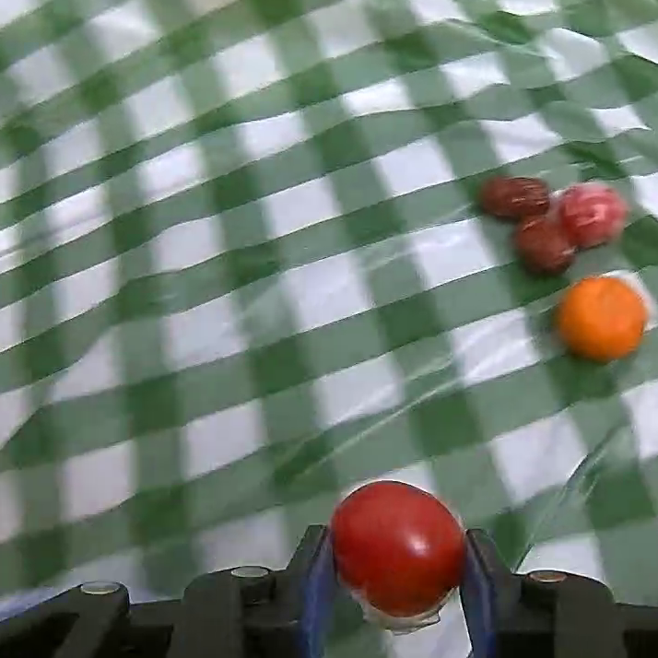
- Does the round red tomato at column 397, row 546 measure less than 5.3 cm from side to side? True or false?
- True.
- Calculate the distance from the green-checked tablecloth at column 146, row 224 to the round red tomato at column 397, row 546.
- 27.5 cm.
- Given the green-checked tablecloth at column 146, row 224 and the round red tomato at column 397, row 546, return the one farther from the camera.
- The green-checked tablecloth.
